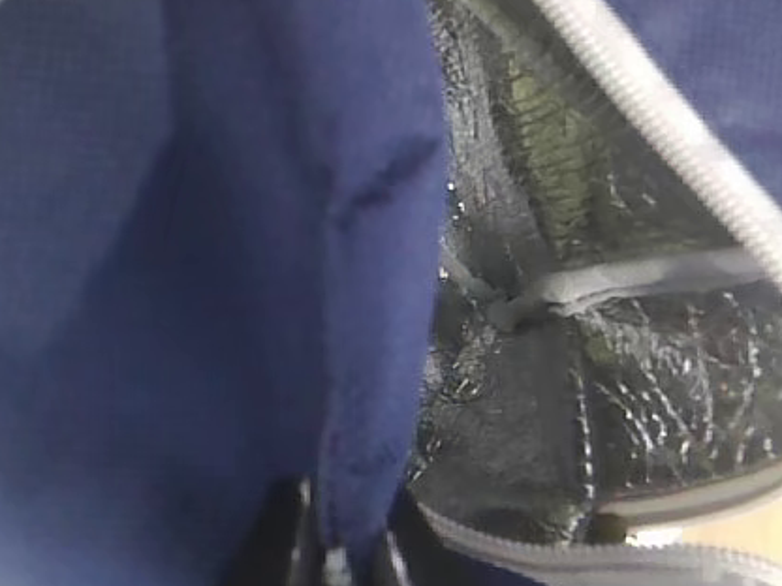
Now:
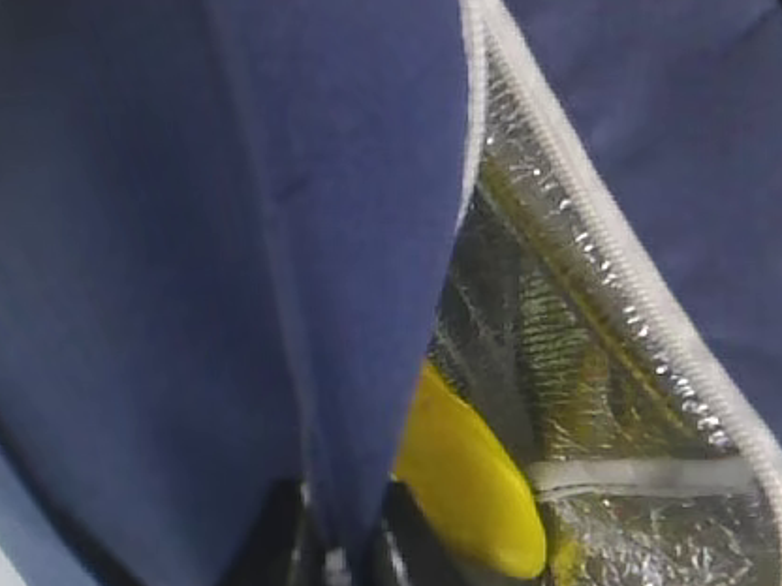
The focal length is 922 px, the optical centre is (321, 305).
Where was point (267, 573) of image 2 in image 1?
on the gripper
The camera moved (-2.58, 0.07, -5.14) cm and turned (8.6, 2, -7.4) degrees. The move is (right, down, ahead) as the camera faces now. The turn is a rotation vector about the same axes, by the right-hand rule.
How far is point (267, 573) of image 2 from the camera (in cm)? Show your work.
In image 1: it moves with the camera, so can't triangulate
Estimated depth ~ 9.2 cm
